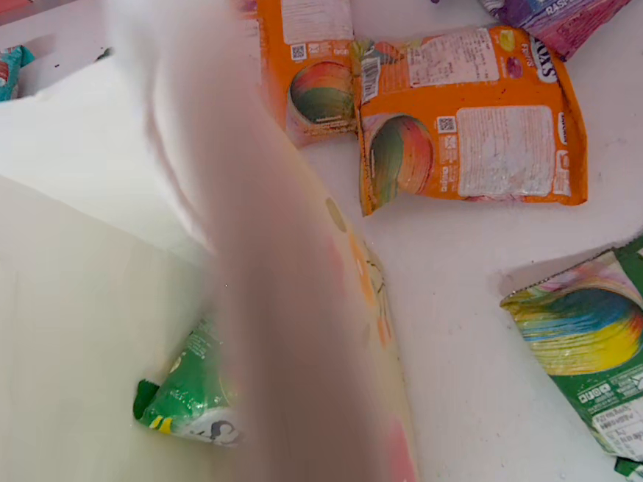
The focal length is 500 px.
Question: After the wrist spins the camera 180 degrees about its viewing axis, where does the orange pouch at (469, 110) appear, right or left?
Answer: left

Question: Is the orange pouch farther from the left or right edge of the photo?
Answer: left

